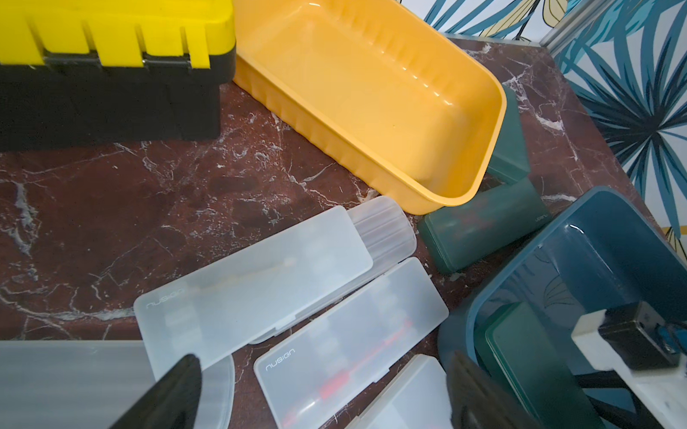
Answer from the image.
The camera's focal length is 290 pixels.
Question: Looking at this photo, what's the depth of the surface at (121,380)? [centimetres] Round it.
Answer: Somewhere near 21 centimetres.

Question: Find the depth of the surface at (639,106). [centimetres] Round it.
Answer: It's 60 centimetres away.

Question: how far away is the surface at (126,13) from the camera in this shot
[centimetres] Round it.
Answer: It's roughly 17 centimetres from the lens.

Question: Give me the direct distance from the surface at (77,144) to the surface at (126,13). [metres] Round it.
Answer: Roughly 0.17 metres.

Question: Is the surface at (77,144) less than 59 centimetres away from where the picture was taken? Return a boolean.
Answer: true

